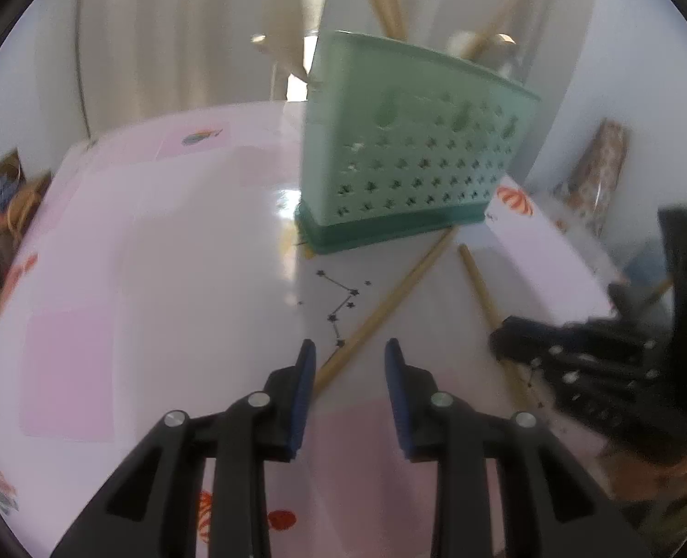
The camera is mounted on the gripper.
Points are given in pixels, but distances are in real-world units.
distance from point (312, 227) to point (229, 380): 127 mm
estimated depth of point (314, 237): 215 mm
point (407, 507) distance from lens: 115 mm
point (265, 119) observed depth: 382 mm
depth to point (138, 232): 207 mm
